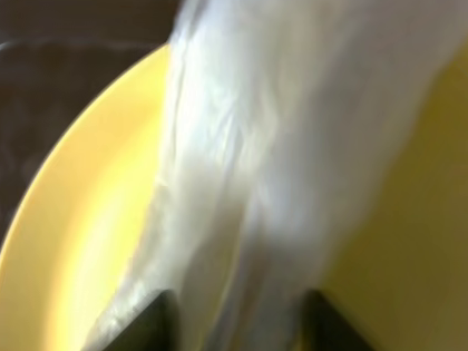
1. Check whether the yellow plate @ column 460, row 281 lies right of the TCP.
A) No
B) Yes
B
